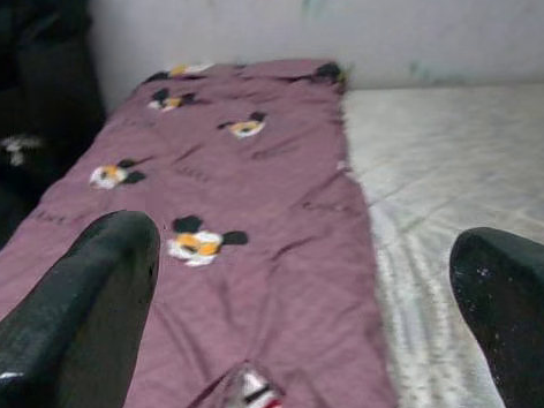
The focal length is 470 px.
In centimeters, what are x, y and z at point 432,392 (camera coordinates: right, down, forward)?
(17.8, 20.9, 51.0)

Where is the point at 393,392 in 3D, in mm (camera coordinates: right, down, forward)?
(129, 199, 487)

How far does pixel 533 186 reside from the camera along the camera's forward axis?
2.812ft

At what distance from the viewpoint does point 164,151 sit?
1.040 meters

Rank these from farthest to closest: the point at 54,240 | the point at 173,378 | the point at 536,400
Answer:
the point at 54,240 → the point at 173,378 → the point at 536,400

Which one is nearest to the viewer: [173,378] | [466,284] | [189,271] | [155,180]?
[466,284]

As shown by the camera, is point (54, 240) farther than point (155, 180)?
No

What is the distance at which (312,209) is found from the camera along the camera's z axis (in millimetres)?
799

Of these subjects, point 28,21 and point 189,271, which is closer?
point 189,271

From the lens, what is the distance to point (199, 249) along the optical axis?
734mm

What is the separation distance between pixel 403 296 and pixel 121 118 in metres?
0.887

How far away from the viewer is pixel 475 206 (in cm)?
81.5

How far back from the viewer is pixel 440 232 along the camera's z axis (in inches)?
29.90

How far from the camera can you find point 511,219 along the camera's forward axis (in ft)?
2.537

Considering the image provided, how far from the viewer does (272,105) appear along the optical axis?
1.206 metres

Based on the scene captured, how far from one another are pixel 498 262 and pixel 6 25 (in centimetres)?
119.0

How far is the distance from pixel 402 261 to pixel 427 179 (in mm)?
266

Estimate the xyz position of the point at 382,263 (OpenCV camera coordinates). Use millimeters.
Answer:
(167, 90, 703)

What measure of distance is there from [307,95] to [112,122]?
0.509 metres

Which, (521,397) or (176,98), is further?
(176,98)

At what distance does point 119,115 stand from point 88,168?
0.272 metres

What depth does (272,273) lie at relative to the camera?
0.667 m

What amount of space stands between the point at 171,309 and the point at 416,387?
1.048 feet
